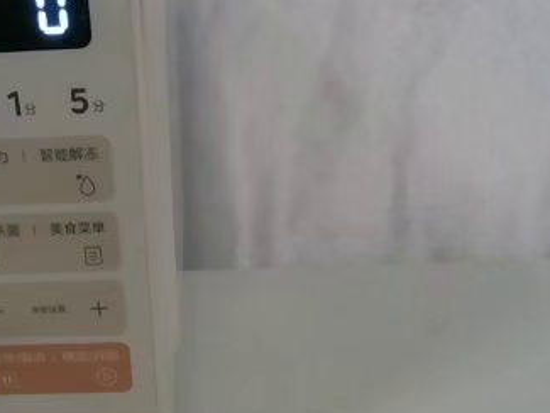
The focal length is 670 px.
Q: Please compare the surface at (x=39, y=51) and the surface at (x=401, y=200) and say which is nearer to the camera.
A: The surface at (x=39, y=51)
Q: Which is at a greater distance from the camera, the surface at (x=231, y=198) or the surface at (x=71, y=92)?
A: The surface at (x=231, y=198)
Q: depth of the surface at (x=38, y=378)
[cm]
A: About 24.2 cm
Q: How far away from the viewer does the surface at (x=78, y=114) sit? [cm]
A: About 21.0 cm
